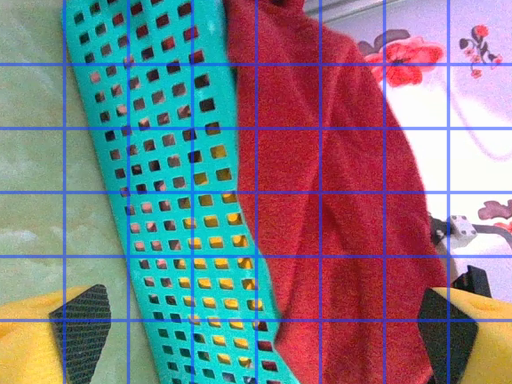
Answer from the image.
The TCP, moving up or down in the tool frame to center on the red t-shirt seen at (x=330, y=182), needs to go 3 mm up.
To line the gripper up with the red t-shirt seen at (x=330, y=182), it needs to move 26 mm to the right.
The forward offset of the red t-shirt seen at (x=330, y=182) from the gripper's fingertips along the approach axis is 48 mm.
